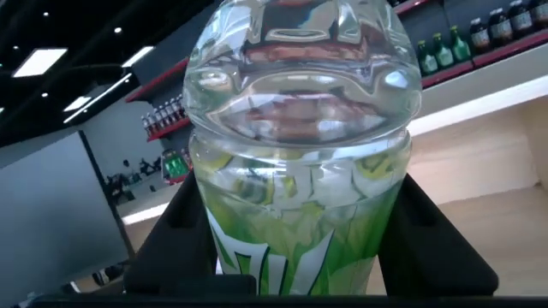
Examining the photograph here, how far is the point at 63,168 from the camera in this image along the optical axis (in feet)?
1.994

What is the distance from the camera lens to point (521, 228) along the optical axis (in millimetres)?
347

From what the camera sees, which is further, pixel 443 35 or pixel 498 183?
pixel 443 35

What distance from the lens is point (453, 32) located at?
156.8cm

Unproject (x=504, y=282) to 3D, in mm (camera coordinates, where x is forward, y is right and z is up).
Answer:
(296, 248, -139)

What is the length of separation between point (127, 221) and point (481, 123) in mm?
667

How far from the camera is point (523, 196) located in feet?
1.290

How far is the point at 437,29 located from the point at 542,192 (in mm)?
1639

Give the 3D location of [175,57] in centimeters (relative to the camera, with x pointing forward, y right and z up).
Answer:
(197.6, -67.5, 66.6)

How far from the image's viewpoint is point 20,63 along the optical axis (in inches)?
116.50

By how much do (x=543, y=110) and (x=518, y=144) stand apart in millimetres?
51

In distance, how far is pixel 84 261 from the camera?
62.2 centimetres

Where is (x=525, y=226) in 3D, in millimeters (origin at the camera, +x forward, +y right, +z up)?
(347, 316, -92)

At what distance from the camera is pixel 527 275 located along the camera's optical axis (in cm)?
29.1

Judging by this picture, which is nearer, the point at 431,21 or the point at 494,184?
the point at 494,184

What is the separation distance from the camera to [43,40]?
2810mm

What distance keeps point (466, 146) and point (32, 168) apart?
2.768 ft

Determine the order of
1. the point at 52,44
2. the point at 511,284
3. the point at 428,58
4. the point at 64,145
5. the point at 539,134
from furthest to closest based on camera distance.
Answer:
the point at 52,44 > the point at 428,58 > the point at 64,145 > the point at 539,134 > the point at 511,284

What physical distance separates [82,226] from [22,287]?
9.67 inches

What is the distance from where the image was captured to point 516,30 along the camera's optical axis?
4.509ft

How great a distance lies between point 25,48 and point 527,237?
3871mm

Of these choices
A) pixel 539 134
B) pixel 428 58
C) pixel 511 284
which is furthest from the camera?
pixel 428 58

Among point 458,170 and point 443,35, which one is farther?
point 443,35
